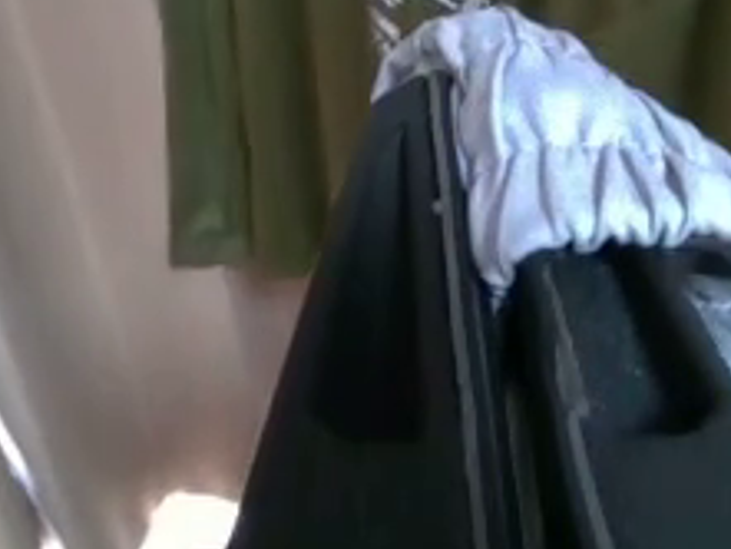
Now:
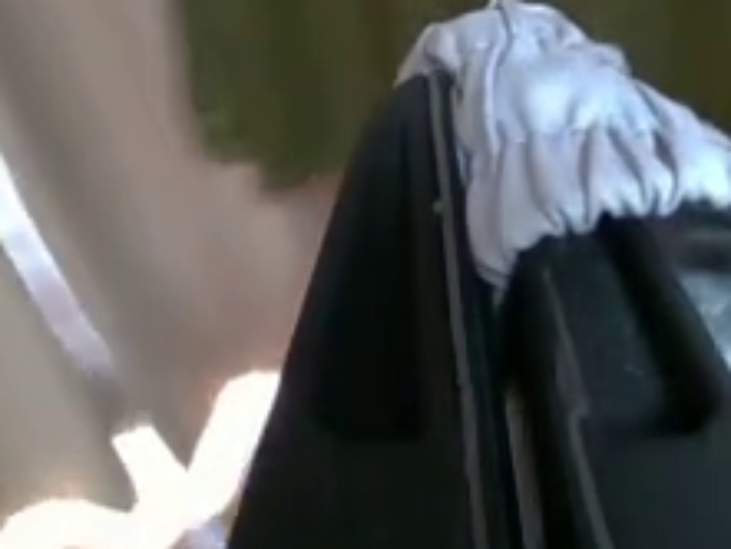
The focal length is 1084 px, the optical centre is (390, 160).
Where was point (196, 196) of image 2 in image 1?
[154, 300]
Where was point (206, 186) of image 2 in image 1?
[171, 292]
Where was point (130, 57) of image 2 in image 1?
[103, 151]
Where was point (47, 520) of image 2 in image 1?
out of view
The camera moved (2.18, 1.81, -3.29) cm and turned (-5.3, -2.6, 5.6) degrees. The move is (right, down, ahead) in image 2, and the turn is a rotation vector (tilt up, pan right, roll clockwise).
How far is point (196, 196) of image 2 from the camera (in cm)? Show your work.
Match in image 1: (154, 300)
Lens distortion: small
Without the rotation = (154, 300) rotated by (5.3, 2.6, -5.6) degrees = (216, 218)
Shift in y = 218 - 196 = 22 px
Pixels from centre = 218 - 160 = 58 px
Depth = (focal length × move down - pixels from centre × move ahead) / shift = (1084 × 1.81 - 58 × (-3.29)) / 22 = (1962.04 - (-190.82)) / 22 = 2152.86 / 22 = 97.9 cm
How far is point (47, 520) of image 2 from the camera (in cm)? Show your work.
Match in image 1: out of view, so can't triangulate
Depth ≈ 106.4 cm
